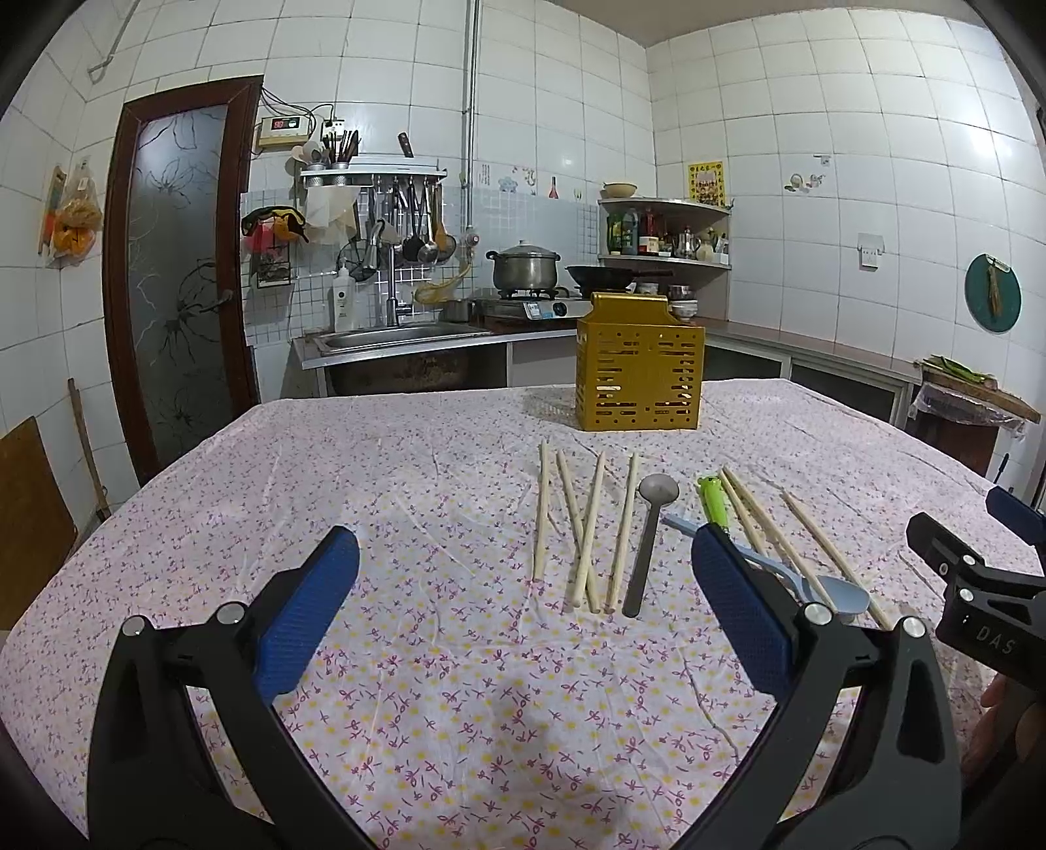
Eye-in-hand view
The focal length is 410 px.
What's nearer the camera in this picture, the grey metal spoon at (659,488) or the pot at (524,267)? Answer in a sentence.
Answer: In the comparison between the grey metal spoon at (659,488) and the pot at (524,267), the closer to the camera is the grey metal spoon.
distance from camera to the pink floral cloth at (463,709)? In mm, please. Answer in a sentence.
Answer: The pink floral cloth at (463,709) lies at roughly 147 millimetres from the camera.
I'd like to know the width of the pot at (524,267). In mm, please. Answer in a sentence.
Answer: The breadth of the pot at (524,267) is about 232 millimetres.
